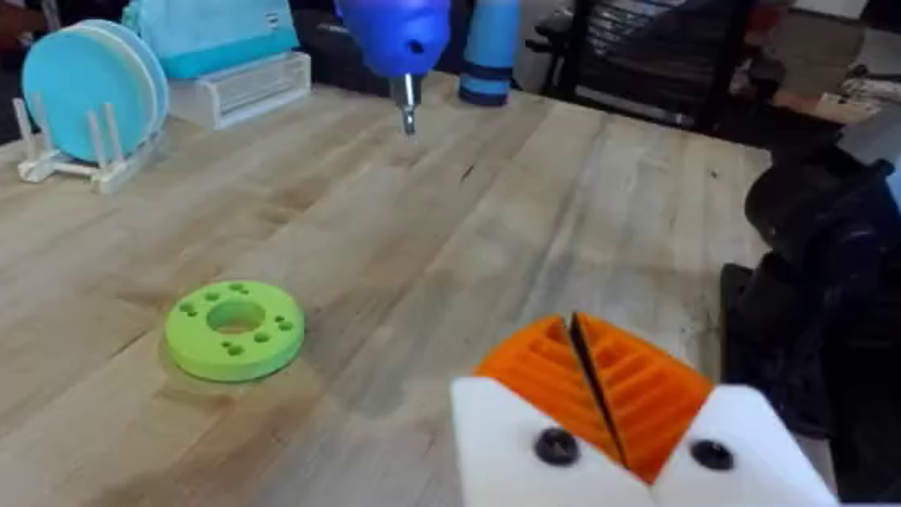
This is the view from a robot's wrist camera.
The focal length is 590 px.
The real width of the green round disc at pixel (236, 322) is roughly 8.6 centimetres.
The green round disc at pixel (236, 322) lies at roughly 41.3 centimetres from the camera.
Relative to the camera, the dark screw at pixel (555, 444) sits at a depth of 11.9 centimetres.
